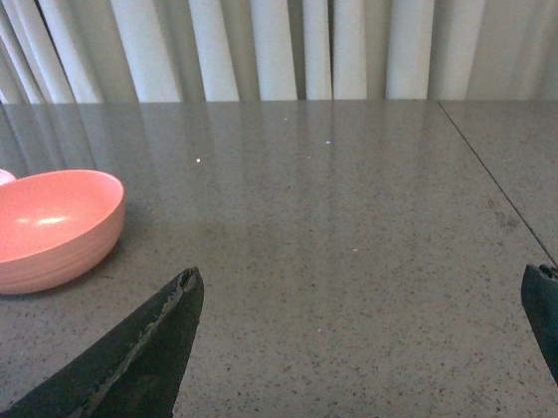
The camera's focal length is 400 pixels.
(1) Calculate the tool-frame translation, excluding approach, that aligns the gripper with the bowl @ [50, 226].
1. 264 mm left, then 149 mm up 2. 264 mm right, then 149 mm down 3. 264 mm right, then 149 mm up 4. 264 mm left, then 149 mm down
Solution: 4.
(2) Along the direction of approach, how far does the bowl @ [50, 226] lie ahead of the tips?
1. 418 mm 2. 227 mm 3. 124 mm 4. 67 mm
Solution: 2.
